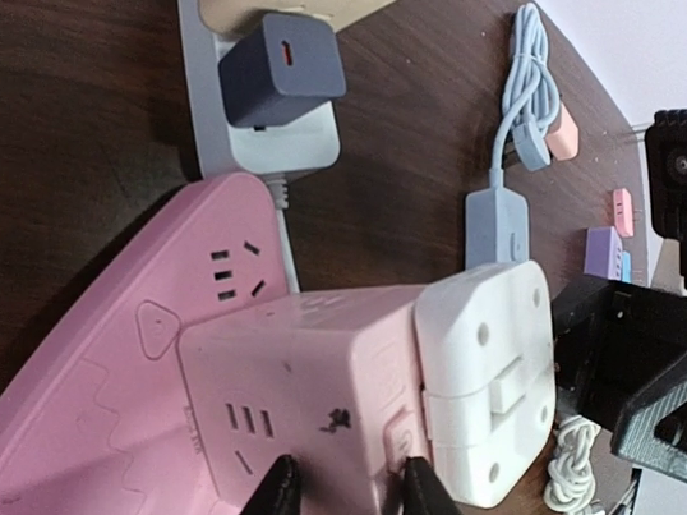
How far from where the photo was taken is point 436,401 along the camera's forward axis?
9.4cm

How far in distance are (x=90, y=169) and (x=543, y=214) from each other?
350 mm

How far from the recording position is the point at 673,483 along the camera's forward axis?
607 millimetres

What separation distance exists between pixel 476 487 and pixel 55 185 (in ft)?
0.533

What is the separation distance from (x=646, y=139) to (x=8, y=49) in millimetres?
255

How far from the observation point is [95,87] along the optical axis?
0.136m

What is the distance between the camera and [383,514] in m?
0.083

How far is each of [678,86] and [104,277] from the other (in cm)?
84.6

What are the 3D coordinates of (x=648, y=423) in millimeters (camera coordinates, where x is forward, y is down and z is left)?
(93, 47, -85)

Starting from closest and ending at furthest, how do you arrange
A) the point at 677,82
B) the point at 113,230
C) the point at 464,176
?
the point at 113,230
the point at 464,176
the point at 677,82

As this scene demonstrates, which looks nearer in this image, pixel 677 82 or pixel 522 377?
pixel 522 377

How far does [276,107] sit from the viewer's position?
0.417 feet

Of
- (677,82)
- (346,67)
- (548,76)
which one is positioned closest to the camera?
(346,67)

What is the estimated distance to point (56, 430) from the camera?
3.43 inches

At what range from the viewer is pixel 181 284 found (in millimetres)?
120

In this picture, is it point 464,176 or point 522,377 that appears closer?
point 522,377

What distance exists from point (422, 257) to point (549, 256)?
7.19 inches

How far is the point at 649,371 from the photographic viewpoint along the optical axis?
152 mm

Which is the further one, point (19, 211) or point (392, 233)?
point (392, 233)

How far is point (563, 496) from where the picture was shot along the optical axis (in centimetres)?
32.8

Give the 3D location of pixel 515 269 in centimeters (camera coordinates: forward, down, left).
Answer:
(10.5, 0.3, -4.5)

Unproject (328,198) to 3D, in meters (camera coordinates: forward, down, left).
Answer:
(0.204, -0.028, 0.007)

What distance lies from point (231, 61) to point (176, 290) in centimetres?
7.5
